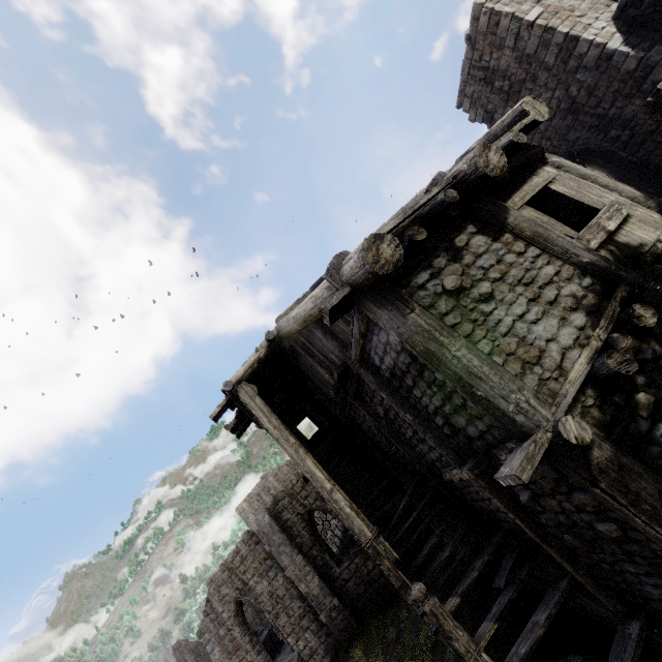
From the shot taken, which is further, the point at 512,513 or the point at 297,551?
the point at 297,551

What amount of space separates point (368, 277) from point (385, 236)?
21.7 inches

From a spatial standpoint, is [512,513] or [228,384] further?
[228,384]

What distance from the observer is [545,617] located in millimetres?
5270

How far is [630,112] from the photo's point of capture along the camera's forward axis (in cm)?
1171

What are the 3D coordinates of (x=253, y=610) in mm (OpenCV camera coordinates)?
(-6592, 23933, 28312)

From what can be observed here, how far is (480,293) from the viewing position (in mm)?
4562

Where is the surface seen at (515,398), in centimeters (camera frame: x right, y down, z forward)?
(207, 76, 371)

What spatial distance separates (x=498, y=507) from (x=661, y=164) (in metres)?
14.5

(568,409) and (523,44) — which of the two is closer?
(568,409)

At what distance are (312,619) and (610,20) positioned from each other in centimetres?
2821

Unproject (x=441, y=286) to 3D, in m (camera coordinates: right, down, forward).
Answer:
(1.59, -0.65, 4.78)

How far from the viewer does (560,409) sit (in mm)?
3604

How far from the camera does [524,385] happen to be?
386 cm

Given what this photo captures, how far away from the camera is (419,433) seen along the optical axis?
6.91 metres

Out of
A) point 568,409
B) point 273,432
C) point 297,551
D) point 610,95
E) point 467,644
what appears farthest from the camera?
point 297,551

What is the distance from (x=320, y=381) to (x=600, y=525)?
25.6ft

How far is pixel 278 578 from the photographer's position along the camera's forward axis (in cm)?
1822

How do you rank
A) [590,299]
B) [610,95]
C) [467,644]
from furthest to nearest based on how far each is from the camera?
1. [610,95]
2. [467,644]
3. [590,299]

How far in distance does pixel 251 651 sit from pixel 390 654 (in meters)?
9.49

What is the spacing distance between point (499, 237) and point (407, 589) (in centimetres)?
726

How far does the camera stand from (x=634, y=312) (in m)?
4.13

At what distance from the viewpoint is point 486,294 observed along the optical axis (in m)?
4.54
